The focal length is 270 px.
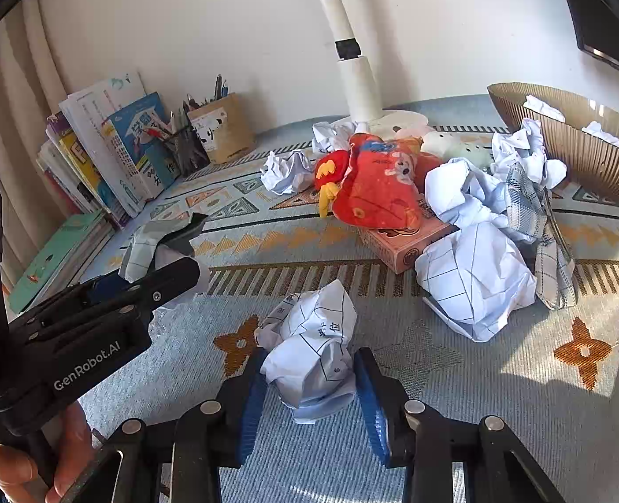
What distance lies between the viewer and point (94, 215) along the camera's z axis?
421 mm

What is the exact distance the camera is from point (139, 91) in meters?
0.45

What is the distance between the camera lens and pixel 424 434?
0.183 feet

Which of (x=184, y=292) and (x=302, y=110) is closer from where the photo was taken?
(x=184, y=292)

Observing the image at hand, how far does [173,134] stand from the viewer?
454 millimetres

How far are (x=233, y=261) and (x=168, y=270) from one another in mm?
86

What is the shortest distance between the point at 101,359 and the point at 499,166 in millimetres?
261

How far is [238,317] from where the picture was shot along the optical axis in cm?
17.2

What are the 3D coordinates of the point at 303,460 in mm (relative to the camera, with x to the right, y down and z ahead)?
(-3, 91, 94)

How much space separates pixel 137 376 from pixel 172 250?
0.10m

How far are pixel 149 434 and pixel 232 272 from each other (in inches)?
6.31

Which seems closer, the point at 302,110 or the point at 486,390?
the point at 486,390

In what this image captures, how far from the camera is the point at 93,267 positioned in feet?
1.19

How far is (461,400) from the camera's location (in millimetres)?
93

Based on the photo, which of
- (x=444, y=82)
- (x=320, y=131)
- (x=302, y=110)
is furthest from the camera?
(x=302, y=110)

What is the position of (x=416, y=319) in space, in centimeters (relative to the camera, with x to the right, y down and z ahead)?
(5.6, 3.5, 13.2)

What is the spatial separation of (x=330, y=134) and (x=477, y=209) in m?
0.18

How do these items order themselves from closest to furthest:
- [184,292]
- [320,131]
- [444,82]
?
[184,292], [320,131], [444,82]

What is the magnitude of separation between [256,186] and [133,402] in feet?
0.90

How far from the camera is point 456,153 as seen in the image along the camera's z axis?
0.662ft

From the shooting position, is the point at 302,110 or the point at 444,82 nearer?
the point at 444,82

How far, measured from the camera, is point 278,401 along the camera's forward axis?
0.12 meters

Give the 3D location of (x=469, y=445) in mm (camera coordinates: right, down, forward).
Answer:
(46, 52, 52)
